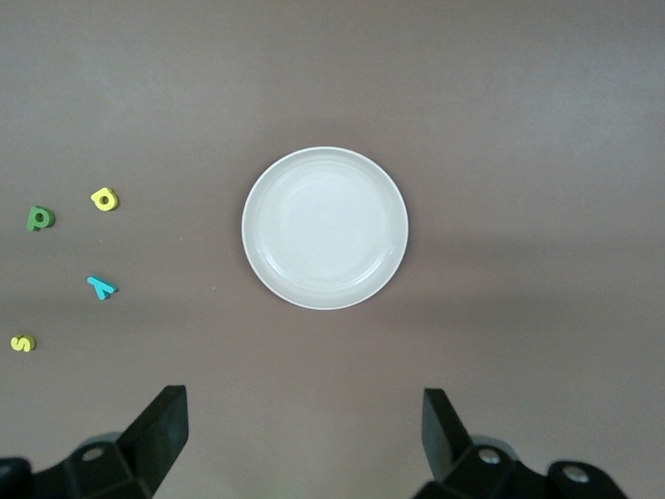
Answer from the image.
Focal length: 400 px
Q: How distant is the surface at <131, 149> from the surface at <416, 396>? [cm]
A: roughly 48.8 centimeters
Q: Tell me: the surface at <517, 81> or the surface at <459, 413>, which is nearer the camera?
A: the surface at <517, 81>
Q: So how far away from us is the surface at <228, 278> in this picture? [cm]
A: roughly 51.7 centimeters
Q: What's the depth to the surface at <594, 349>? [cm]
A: roughly 54.3 centimeters
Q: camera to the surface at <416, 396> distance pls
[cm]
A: roughly 55.7 centimeters
